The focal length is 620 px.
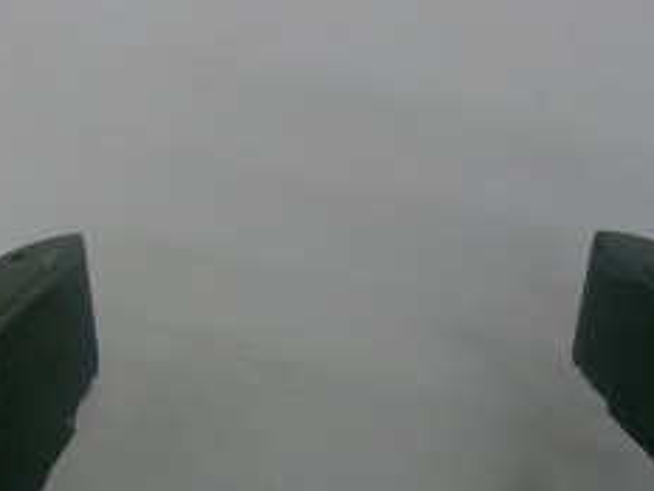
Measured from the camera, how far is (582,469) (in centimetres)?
11.1

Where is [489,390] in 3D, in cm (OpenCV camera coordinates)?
(3.0, 2.8, 11.7)

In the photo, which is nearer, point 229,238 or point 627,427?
point 627,427

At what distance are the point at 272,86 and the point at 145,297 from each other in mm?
60

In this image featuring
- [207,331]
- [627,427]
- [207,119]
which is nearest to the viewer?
[627,427]

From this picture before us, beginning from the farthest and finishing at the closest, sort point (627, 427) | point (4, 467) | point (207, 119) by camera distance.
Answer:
point (207, 119) > point (627, 427) > point (4, 467)

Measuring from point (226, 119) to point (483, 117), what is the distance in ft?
0.197

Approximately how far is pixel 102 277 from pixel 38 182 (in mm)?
29

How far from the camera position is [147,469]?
0.345ft

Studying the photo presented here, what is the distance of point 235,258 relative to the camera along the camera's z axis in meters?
0.126

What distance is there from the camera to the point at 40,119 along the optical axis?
13.9 centimetres

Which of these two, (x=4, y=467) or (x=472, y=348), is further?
(x=472, y=348)

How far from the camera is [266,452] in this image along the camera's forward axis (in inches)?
4.25

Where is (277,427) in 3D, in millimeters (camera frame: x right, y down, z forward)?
(-9, 33, 110)

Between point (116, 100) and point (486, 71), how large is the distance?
8.9 cm

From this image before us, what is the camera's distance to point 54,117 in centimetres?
14.0

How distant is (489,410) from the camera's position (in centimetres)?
11.5

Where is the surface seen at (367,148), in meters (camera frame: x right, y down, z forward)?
(0.009, -0.022, 0.141)

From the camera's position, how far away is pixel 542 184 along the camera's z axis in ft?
0.459

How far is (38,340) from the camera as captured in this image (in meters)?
0.074

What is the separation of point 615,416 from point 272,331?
0.199ft

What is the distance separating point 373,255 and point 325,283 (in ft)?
0.039

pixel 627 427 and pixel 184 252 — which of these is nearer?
pixel 627 427
